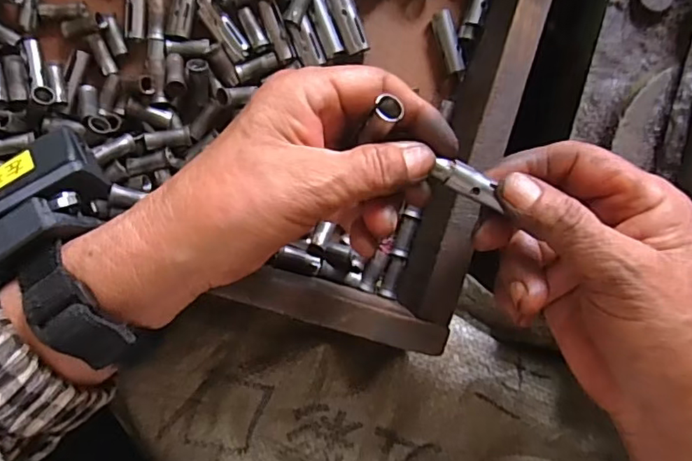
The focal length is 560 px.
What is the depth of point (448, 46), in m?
0.325
